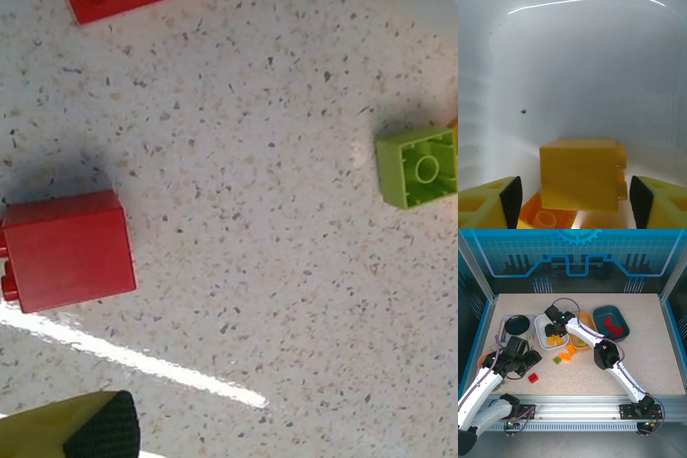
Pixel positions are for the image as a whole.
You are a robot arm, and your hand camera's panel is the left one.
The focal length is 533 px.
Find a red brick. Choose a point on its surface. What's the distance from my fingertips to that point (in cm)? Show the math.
Where the fingertips would meet: at (314, 420), depth ≈ 9.3 cm
Red brick: at (68, 249), depth ≈ 17.9 cm
Forward = object depth - fingertip depth = 17.9 - 9.3 = 8.6 cm
Right of the fingertips ≈ -8.2 cm
Down from the fingertips ≈ -2.6 cm
Total distance = sqrt(forward^2 + right^2 + down^2) = sqrt(8.6^2 + (-8.2)^2 + (-2.6)^2) = 12.2 cm
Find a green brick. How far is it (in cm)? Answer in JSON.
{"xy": [419, 167], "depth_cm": 25.6}
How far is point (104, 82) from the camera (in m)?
0.199
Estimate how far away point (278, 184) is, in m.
0.241
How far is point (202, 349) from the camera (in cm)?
24.5
